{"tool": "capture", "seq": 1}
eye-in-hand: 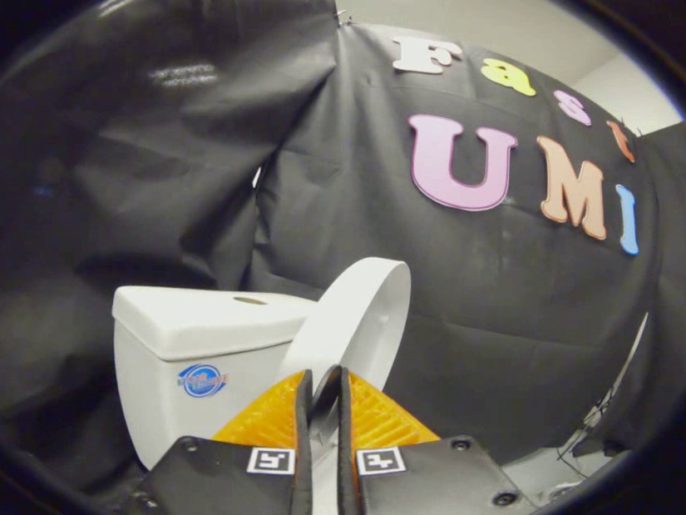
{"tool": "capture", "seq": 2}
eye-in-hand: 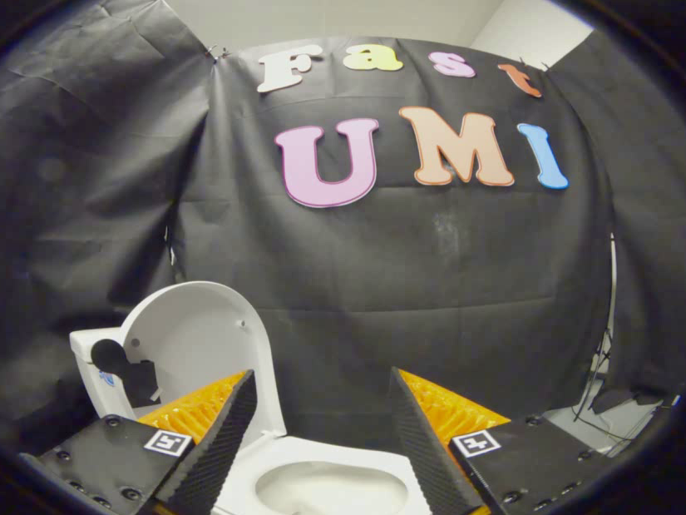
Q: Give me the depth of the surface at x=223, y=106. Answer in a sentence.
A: The z-distance from the camera to the surface at x=223, y=106 is 889 mm.
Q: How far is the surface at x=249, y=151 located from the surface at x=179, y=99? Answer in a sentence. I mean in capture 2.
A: A straight line from the surface at x=249, y=151 to the surface at x=179, y=99 would be 485 mm long.
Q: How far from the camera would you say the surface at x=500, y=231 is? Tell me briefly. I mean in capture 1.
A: The depth of the surface at x=500, y=231 is 519 mm.
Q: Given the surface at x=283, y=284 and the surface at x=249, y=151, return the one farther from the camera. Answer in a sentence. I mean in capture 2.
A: Comparing the surface at x=283, y=284 with the surface at x=249, y=151, the object at greater depth is the surface at x=249, y=151.
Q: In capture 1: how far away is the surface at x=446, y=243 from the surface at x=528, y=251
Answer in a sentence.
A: The distance of the surface at x=528, y=251 from the surface at x=446, y=243 is about 199 mm.
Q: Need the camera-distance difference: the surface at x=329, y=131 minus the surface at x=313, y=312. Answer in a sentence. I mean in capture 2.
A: How much farther the surface at x=329, y=131 is than the surface at x=313, y=312 from the camera: 118 mm.
